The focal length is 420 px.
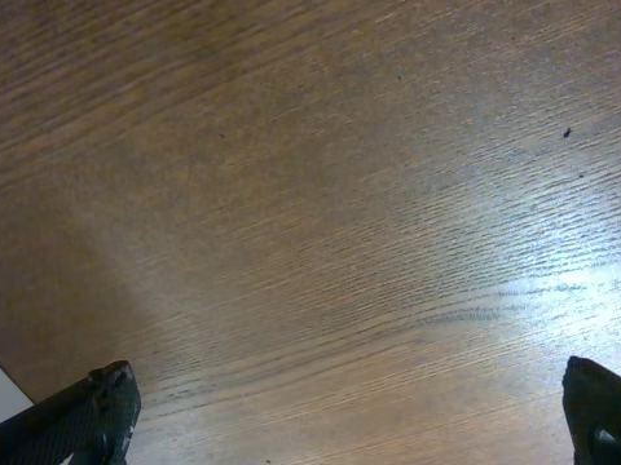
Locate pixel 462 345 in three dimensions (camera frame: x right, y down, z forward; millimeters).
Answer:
(90, 67, 243)

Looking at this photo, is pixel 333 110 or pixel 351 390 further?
pixel 351 390

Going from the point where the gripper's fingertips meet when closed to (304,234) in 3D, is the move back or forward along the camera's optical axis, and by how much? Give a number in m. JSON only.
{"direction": "forward", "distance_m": 0.123}

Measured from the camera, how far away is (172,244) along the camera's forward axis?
8.80 inches

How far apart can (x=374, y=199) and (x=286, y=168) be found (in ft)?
0.15

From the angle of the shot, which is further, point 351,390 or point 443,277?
point 351,390

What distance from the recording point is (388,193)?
206 millimetres

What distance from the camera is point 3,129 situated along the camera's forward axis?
20.2 centimetres

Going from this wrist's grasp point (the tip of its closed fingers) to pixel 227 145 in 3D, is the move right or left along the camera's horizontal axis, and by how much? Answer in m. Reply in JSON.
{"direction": "left", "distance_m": 0.045}

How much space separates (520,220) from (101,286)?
0.23 m

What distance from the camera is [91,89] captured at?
193 millimetres

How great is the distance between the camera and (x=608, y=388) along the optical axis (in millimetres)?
75

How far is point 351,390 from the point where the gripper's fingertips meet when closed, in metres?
0.18

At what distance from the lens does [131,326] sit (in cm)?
24.7

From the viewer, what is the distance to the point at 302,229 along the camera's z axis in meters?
0.22

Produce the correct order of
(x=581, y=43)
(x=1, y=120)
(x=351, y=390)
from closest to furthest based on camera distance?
(x=581, y=43), (x=1, y=120), (x=351, y=390)

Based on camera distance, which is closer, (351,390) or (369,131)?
(369,131)

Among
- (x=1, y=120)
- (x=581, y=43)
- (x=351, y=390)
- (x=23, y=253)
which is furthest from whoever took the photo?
(x=351, y=390)

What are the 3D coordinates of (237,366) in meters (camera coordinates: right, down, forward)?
(-0.043, 0.081, 0.257)

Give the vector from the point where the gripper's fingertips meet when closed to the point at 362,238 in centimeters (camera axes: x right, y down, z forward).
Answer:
(2.1, -3.1, 12.2)

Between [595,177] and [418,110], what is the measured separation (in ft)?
0.32

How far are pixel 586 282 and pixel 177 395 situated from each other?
0.25 meters

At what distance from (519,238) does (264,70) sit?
0.15 meters

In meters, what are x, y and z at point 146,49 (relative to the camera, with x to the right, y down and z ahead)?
(-0.070, -0.079, 0.184)

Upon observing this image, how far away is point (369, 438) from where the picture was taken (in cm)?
28.0

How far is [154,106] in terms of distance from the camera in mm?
194

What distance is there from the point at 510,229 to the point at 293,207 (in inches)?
4.43
